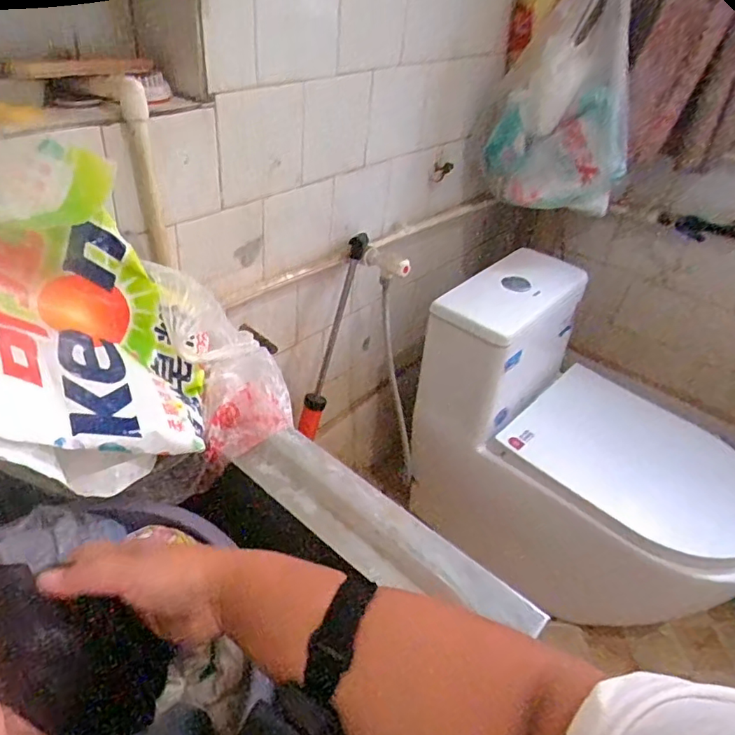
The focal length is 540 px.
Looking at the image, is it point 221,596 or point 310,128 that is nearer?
point 221,596

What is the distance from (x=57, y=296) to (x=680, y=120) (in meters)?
0.926

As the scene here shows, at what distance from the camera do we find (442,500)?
4.159 feet

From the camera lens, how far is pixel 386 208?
1003mm

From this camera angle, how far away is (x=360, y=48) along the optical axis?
29.65 inches

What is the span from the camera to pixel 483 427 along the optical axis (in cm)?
108.8

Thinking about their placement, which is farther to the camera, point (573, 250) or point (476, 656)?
point (573, 250)

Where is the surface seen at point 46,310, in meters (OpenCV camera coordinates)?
(-0.305, -0.054, 0.496)

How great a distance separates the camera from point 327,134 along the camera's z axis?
799mm

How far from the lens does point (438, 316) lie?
998 millimetres

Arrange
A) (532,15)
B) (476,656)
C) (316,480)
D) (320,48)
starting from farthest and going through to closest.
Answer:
1. (532,15)
2. (320,48)
3. (316,480)
4. (476,656)

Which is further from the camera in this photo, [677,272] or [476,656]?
[677,272]

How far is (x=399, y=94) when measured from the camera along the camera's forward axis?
0.846 meters

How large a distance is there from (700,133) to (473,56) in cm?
39.0

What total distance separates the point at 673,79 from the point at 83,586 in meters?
1.009

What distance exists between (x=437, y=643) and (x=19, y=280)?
46.1 centimetres

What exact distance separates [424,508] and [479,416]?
0.353 meters

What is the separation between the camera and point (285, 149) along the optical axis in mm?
760

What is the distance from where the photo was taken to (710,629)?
1171mm

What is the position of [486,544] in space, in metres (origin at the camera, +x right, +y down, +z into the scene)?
(0.267, 0.400, 1.256)

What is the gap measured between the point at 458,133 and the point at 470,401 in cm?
50.5

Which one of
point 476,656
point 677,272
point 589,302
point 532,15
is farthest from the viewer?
point 589,302

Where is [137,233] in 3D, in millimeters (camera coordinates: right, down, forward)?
(-283, -164, 646)
